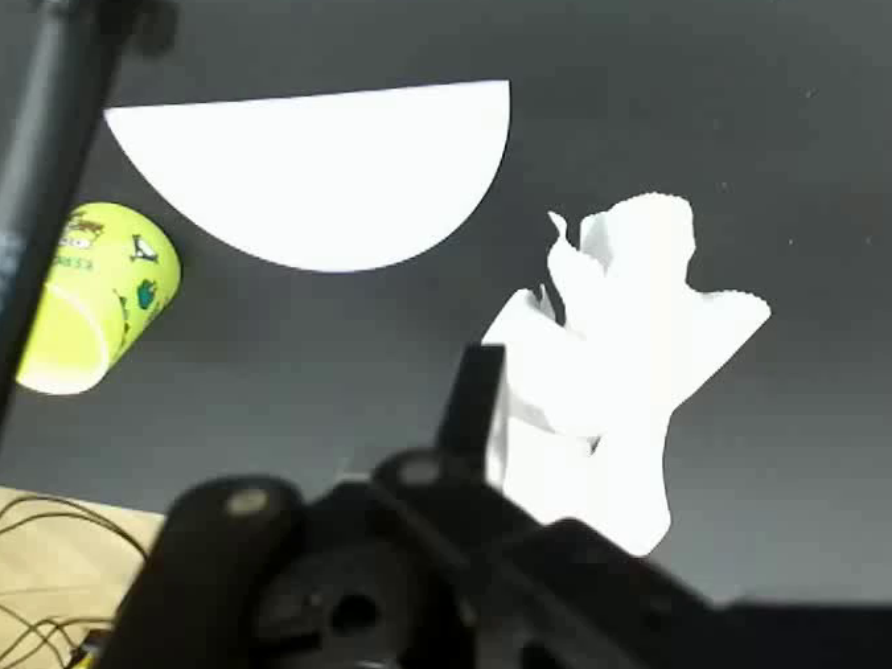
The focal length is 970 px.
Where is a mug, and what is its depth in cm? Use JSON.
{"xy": [118, 287], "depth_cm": 59.6}
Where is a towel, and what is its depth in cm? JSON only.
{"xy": [641, 333], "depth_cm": 36.2}
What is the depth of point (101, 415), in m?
0.742
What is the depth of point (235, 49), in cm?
57.2
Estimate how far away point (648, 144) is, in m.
0.572
